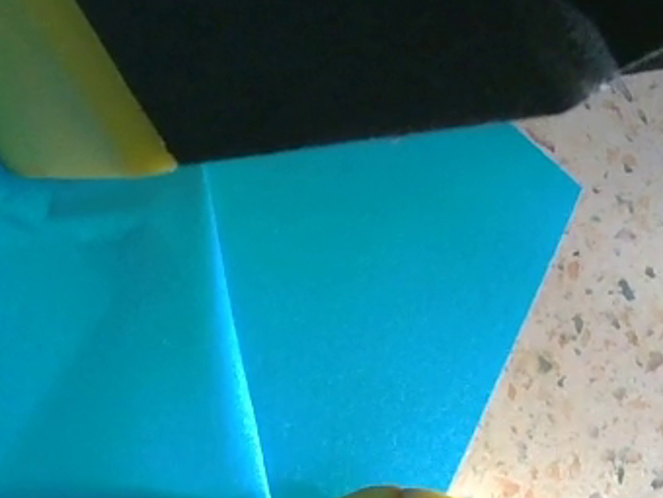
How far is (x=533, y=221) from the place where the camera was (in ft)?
0.41

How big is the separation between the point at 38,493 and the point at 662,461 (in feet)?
0.31

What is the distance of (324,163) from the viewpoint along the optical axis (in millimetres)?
111

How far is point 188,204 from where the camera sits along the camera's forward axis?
0.10 m

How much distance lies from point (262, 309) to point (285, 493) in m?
0.02

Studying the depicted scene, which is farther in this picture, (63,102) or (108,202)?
(108,202)

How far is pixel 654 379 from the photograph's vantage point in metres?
0.12

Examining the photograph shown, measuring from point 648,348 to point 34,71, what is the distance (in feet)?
0.34

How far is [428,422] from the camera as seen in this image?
0.10 metres

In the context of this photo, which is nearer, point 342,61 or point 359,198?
point 342,61

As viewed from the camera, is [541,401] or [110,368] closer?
[110,368]

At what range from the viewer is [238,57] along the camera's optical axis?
0.193ft

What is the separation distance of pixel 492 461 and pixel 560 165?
5.4cm

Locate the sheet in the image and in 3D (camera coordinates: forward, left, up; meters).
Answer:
(351,319), at (0.105, -0.003, -0.010)

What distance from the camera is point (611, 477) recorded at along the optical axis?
11.5 cm

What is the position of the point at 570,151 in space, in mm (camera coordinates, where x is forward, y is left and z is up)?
(133, -43, 17)

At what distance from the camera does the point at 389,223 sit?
11.2cm

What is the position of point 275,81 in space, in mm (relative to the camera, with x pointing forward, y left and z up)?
(59, 4, 13)
